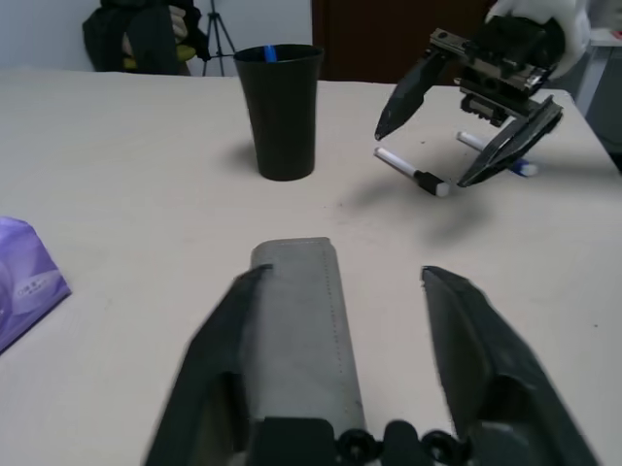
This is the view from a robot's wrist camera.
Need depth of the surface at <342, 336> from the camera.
around 19.7 cm
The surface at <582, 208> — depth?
around 32.0 cm
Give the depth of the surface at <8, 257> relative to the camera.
around 22.0 cm
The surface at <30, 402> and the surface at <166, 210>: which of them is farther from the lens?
the surface at <166, 210>
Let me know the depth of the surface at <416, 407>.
around 18.6 cm
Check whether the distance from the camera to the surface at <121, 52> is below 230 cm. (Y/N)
Y
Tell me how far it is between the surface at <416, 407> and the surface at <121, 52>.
around 175.8 cm
